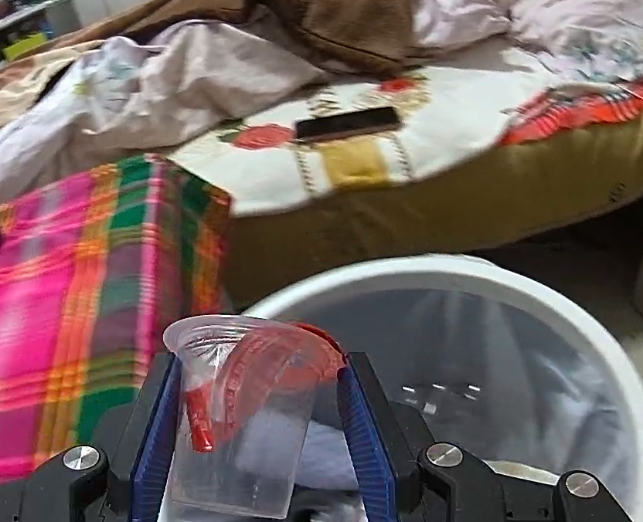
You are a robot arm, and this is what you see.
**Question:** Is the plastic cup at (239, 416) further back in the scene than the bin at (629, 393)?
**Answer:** Nope

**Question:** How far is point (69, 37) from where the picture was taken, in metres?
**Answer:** 1.459 metres

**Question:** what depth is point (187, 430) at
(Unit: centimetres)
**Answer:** 10.8 centimetres

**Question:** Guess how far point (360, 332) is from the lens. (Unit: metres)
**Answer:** 0.283 metres

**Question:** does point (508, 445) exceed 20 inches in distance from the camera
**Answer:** Nope

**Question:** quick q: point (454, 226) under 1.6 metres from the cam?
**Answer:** Yep

